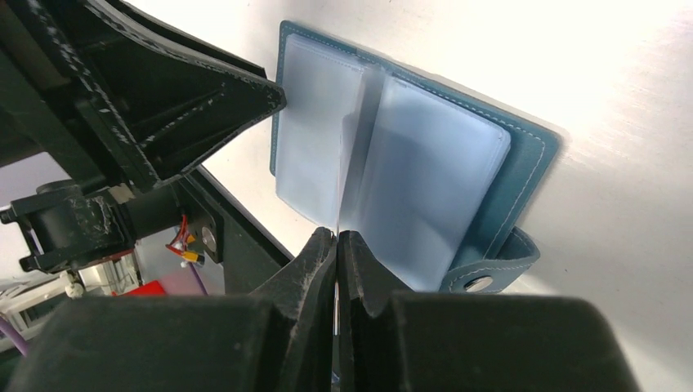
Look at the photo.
> From the camera's point of view, is the point at (145, 245) or the point at (409, 275) farther away? Reply in plain English.
Farther: the point at (145, 245)
> is the point at (308, 104) more distant from the lens than the card holder near (524, 155)
yes
> Estimate depth: the point at (174, 308). Measure in cm. Reply in plain English.
Estimated at 3.3 centimeters.
> How far back from the lens is the point at (580, 54) in cm? Reply in plain English.
Approximately 11.1 centimeters.
> Camera-to-point at (297, 92) range in cm? Reply in plain English.
20.0 centimeters or so.
> what's the real distance the card holder near (524, 155) to the point at (308, 104)
Measure in cm. Reply in plain English.
That's roughly 11.3 centimeters.
> From where this photo was taken, how far away is the point at (106, 187) in cm? Reply in plain English.
I'd estimate 14.3 centimeters.
